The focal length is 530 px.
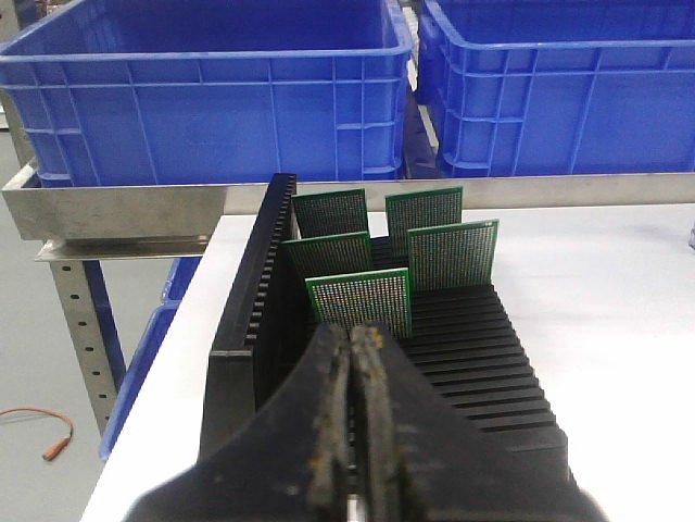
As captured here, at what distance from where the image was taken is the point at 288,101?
1.758ft

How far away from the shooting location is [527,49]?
1.682 feet

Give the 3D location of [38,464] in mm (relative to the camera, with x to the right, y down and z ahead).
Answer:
(-689, 502, 1200)

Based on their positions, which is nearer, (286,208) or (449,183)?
(286,208)

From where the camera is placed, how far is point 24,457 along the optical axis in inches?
48.02

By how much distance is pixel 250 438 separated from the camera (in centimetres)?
7.0

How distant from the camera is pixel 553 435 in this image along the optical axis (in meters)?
0.276

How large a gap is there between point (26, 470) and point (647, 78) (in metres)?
1.373

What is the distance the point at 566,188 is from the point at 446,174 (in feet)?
0.428

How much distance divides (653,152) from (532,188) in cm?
13.0

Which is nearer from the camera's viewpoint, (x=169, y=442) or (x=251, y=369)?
(x=251, y=369)

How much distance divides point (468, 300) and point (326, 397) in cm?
31.9

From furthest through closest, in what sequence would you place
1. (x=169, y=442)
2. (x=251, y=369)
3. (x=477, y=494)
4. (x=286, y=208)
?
(x=286, y=208) > (x=169, y=442) > (x=251, y=369) > (x=477, y=494)

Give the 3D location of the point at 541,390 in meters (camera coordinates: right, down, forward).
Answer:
(0.109, 0.086, 0.305)

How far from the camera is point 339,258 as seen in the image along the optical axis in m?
0.376

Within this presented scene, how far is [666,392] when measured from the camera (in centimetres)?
34.5

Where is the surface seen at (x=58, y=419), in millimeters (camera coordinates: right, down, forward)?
(-707, 439, 1317)

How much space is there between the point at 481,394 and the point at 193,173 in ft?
1.318

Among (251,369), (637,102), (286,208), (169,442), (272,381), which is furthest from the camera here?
(637,102)

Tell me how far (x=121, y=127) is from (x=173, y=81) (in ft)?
0.261

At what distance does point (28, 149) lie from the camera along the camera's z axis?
2.224ft

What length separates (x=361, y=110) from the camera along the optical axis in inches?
21.34

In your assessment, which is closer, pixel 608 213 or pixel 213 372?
pixel 213 372
